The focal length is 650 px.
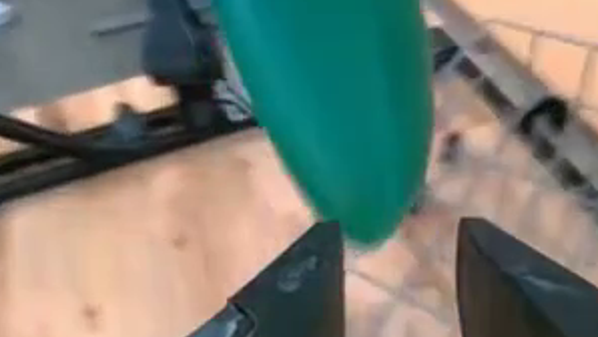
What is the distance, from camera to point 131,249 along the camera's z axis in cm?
75.9

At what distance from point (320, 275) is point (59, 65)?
101.54 inches

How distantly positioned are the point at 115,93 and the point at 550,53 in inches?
25.36

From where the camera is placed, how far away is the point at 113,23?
104.28 inches

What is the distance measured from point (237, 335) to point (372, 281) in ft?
2.07

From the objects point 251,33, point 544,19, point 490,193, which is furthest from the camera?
point 544,19

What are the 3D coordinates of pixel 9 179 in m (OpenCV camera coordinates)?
(-0.366, 0.013, 0.846)

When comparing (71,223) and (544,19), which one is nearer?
(71,223)

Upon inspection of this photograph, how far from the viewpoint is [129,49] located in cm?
249.9

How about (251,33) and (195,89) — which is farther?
(195,89)

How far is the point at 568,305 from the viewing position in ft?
0.24

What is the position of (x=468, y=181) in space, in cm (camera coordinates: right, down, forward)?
(20.4, 1.5, 77.3)

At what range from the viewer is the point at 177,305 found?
696 millimetres

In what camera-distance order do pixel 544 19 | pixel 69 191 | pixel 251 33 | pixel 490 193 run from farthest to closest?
pixel 544 19 > pixel 69 191 > pixel 490 193 > pixel 251 33

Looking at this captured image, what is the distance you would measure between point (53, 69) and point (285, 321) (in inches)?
101.44

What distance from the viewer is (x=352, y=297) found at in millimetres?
675

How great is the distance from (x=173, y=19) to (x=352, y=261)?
13.39 inches

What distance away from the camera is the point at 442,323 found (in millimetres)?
641

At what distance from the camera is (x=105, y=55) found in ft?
8.15

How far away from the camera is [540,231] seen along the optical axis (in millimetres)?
709

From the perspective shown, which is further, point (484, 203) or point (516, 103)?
point (516, 103)

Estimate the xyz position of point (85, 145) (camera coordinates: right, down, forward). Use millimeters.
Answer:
(-270, -30, 843)

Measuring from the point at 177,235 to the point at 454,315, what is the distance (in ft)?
1.07
